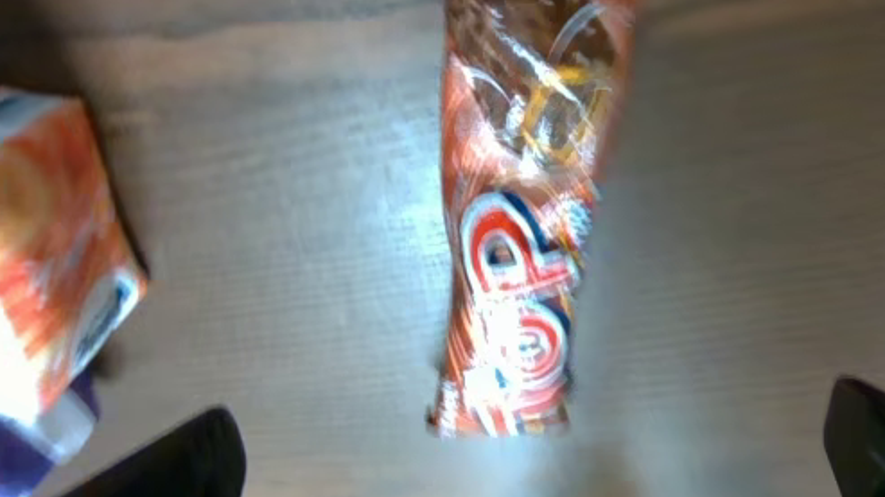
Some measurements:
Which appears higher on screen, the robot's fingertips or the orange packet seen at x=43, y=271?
the orange packet seen at x=43, y=271
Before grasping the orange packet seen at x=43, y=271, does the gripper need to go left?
yes
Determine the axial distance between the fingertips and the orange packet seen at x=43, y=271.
approximately 54 mm
